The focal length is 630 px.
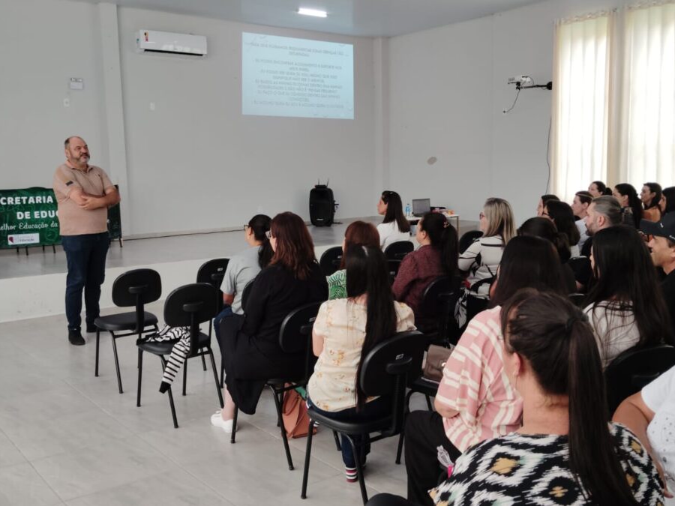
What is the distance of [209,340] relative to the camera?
3502 mm

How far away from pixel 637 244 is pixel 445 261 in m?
1.49

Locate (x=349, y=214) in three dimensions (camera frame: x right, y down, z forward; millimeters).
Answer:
(215, -713, 11733)

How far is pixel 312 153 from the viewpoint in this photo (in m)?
11.1

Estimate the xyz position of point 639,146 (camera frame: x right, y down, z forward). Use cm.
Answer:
(379, -134, 796)

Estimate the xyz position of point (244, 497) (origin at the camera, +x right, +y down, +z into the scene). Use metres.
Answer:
(-0.39, 1.01, 2.60)

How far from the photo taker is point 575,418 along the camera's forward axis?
42.1 inches

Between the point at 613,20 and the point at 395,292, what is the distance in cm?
625

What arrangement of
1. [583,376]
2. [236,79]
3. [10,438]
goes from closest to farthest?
[583,376] < [10,438] < [236,79]

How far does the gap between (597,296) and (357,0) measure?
744 cm

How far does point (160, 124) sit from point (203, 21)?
1.76m

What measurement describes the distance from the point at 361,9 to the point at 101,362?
22.5 feet

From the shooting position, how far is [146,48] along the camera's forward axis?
9.03m

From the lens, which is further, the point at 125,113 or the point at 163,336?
the point at 125,113

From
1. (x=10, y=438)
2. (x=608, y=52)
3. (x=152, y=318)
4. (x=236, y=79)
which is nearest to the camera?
(x=10, y=438)

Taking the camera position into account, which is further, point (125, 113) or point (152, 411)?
point (125, 113)

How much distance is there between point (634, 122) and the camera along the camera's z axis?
7976mm

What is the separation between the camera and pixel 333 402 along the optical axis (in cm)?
244

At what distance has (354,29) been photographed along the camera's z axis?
425 inches

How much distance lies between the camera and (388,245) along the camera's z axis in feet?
17.2

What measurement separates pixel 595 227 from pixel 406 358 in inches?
96.7

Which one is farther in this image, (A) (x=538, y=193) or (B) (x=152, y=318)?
(A) (x=538, y=193)

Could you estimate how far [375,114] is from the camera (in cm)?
1188
